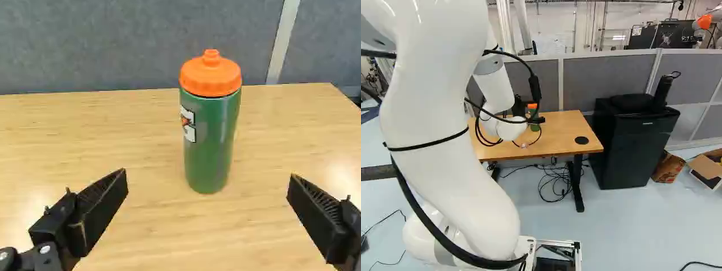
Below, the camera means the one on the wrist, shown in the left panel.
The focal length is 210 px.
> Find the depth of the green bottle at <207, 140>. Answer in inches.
The green bottle at <207, 140> sits about 9.8 inches away.
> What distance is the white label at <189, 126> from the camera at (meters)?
Approximately 0.244 meters.
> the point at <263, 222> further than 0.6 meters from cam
nope
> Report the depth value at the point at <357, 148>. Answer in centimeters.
38.0 centimeters, roughly.
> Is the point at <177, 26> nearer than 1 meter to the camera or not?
yep
